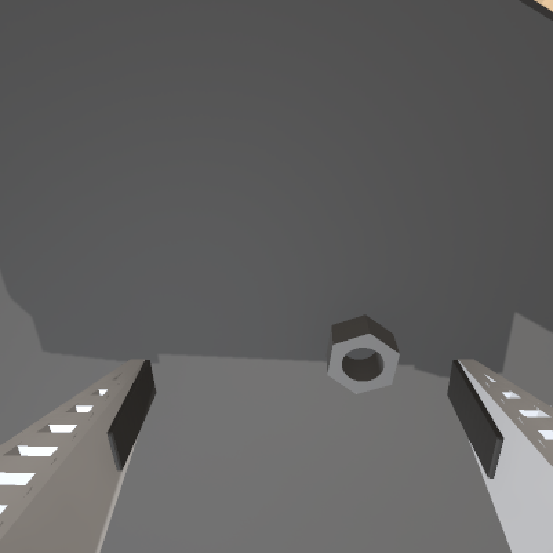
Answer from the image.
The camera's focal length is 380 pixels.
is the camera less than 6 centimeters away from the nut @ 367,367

No

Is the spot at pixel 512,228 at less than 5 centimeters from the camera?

No

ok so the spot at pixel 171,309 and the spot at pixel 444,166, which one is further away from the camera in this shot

The spot at pixel 171,309

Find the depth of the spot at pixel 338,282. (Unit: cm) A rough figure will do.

Around 10 centimeters

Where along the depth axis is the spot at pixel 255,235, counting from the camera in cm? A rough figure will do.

Around 9 centimeters

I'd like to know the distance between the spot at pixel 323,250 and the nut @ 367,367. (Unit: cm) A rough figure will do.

Around 3 centimeters

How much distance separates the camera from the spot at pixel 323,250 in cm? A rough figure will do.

Around 9 centimeters

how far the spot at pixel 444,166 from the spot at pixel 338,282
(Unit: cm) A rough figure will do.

Around 4 centimeters

